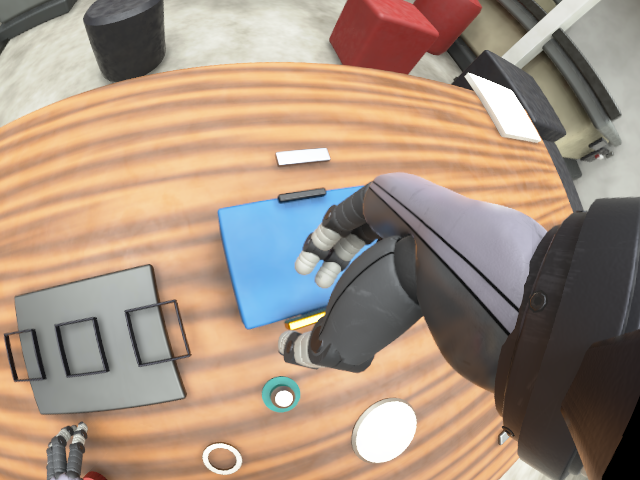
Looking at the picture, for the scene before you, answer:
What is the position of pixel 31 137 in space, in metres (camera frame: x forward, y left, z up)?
(0.269, 0.539, 0.191)

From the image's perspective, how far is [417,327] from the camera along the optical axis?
40.8cm

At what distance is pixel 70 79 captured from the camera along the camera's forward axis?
3.287 ft

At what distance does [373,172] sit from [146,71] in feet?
5.243

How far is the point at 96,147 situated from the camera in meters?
0.316

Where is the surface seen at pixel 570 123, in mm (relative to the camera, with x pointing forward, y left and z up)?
(1500, -2221, 1033)

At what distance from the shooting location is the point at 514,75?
126.0 cm

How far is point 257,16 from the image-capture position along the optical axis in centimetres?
160.4

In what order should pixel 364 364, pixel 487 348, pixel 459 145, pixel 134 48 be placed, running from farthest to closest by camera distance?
pixel 134 48 → pixel 459 145 → pixel 364 364 → pixel 487 348

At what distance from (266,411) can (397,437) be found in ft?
0.703

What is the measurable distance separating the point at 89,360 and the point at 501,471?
0.865 m

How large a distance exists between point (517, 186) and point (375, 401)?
0.702 meters

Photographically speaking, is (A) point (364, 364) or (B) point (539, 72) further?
(B) point (539, 72)

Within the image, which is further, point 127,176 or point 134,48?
point 134,48

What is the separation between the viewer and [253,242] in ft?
0.941

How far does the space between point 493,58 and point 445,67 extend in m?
1.210

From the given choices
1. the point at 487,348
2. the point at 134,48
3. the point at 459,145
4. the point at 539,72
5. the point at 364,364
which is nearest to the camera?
the point at 487,348

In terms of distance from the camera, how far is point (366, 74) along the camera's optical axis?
54.6cm

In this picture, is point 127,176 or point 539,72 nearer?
point 127,176

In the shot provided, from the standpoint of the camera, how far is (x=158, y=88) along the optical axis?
0.376 m

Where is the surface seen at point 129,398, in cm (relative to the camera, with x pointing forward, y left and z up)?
(24.1, 24.1, -20.1)

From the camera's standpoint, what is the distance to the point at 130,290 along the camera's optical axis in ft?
0.922

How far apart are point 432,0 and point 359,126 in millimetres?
2555
